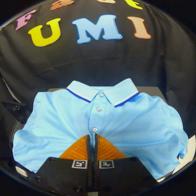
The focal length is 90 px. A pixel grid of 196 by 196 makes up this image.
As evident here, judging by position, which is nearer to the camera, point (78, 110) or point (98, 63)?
point (78, 110)

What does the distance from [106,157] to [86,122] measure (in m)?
0.089

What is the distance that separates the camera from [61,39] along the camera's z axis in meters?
0.499

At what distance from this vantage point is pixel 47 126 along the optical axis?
0.476 ft

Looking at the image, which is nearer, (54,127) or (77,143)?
(77,143)

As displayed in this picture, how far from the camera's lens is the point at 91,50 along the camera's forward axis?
592 mm

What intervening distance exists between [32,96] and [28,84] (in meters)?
0.174

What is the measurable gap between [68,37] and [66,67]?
12.33 inches

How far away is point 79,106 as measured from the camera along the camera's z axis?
17.7cm

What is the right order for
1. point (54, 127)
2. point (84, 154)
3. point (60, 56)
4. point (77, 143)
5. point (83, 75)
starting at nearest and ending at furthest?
point (84, 154), point (77, 143), point (54, 127), point (60, 56), point (83, 75)

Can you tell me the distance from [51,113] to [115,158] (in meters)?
0.154

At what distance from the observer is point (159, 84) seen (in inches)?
29.33

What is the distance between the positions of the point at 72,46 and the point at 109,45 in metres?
0.292

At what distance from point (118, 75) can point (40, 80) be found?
29.17 inches

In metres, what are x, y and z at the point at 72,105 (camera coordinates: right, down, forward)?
(-0.054, 0.017, 0.178)

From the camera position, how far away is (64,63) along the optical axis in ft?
2.139

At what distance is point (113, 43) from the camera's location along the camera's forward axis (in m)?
0.540

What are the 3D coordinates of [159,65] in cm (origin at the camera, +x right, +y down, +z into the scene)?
(59.0, -35.6, 61.7)

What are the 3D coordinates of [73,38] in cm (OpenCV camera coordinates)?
(-18.7, -54.6, 51.2)

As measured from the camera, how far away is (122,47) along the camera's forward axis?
56.0 cm

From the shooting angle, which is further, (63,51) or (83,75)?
(83,75)

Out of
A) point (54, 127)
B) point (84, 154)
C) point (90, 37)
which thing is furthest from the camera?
point (90, 37)

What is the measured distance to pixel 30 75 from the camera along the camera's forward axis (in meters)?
0.632
